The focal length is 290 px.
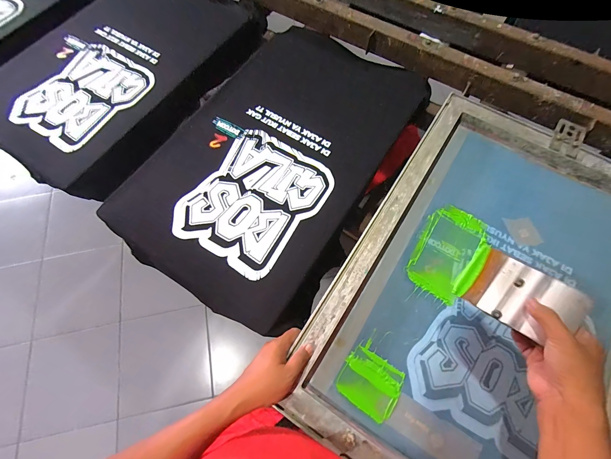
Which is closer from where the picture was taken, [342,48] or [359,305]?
[359,305]

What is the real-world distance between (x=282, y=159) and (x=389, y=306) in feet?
1.133

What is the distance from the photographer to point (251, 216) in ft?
1.747

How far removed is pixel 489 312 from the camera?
37.2 cm

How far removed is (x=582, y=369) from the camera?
29.5cm

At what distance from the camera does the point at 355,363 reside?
1.439ft

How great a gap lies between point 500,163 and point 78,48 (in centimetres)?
99.5

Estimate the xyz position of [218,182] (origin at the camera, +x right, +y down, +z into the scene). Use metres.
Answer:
(-0.170, -0.092, 0.559)

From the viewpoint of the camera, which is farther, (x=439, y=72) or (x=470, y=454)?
(x=439, y=72)

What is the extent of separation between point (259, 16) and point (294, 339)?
806mm

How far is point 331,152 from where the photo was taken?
1.914ft

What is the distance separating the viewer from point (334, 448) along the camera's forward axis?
37.8 centimetres

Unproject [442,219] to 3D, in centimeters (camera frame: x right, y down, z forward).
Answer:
(25.1, -1.9, 52.2)

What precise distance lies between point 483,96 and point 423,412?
2.066ft

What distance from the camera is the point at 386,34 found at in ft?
2.119

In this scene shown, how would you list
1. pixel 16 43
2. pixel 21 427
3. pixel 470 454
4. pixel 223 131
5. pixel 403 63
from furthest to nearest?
pixel 21 427 → pixel 16 43 → pixel 403 63 → pixel 223 131 → pixel 470 454

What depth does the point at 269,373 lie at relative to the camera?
385 mm

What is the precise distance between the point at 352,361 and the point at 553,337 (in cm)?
25.2

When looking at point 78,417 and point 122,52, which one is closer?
point 122,52

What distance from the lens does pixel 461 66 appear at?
61.0 cm

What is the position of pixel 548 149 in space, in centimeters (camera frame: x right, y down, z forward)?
(46.6, -15.3, 54.9)

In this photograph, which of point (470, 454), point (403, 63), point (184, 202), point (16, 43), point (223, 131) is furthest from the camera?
point (16, 43)

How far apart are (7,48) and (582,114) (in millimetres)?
1402
